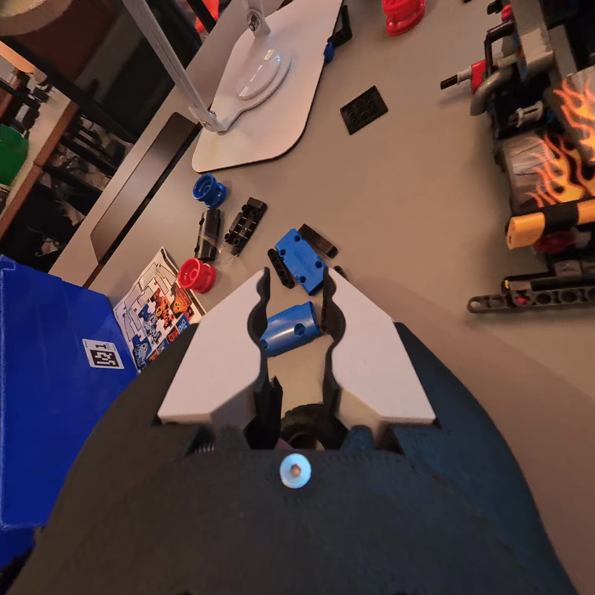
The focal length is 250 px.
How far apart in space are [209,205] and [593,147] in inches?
10.84

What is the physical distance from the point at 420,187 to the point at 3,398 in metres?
0.30

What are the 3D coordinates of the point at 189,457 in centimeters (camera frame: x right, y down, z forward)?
(-2.2, 3.3, 5.1)

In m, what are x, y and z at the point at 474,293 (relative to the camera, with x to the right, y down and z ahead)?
(0.097, -0.002, 0.137)

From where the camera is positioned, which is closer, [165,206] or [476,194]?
[476,194]

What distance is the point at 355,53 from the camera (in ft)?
0.76

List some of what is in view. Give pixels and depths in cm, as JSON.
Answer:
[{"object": "tabletop", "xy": [402, 199], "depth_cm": 17.1}]

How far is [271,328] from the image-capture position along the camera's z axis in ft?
0.60

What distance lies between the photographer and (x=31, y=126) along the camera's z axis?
4.771 ft

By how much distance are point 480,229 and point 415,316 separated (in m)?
0.06

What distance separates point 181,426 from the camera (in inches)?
2.40

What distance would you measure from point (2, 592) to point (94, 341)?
0.20m

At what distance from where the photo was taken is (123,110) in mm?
1035

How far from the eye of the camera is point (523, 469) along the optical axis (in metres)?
0.11

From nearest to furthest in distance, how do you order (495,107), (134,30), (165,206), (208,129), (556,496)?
(556,496) → (495,107) → (208,129) → (165,206) → (134,30)

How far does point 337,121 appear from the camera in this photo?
22.1 centimetres

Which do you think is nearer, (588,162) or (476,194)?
(588,162)

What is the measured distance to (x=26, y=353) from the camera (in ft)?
0.62
